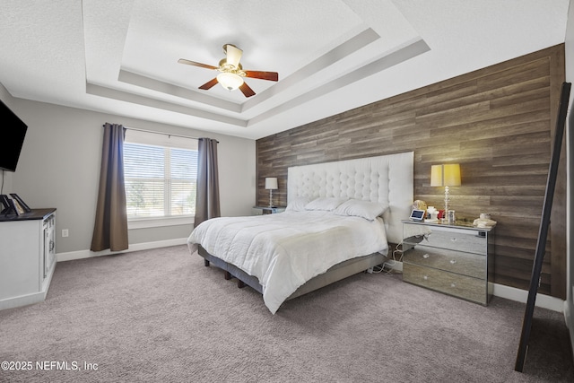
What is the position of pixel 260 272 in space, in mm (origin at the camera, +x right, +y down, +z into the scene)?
(-244, 745, 2207)

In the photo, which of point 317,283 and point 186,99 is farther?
point 186,99

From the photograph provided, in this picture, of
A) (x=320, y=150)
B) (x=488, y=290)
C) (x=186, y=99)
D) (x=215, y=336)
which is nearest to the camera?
(x=215, y=336)

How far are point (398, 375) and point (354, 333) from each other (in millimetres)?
447

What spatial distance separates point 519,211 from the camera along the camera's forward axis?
241 cm

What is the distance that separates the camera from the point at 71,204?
12.5 feet

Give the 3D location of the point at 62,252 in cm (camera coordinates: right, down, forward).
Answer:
(-352, 95, 374)

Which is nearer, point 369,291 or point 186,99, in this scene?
point 369,291

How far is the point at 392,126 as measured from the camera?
3467mm

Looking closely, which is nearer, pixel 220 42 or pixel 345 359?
pixel 345 359

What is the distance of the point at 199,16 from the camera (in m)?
2.27

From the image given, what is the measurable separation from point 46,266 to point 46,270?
4 centimetres

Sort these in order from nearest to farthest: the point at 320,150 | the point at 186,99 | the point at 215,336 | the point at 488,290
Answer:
the point at 215,336 < the point at 488,290 < the point at 186,99 < the point at 320,150

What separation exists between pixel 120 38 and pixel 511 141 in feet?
13.2

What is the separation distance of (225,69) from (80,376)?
2.83 m

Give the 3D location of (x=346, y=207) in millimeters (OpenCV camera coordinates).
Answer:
(881, 238, 3531)

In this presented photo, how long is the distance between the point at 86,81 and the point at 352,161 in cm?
395

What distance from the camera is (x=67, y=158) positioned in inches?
149

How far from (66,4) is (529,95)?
410cm

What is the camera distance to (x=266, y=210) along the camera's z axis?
542 centimetres

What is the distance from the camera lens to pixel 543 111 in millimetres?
2303

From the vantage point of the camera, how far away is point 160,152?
4.76m

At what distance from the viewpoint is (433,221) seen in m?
2.75
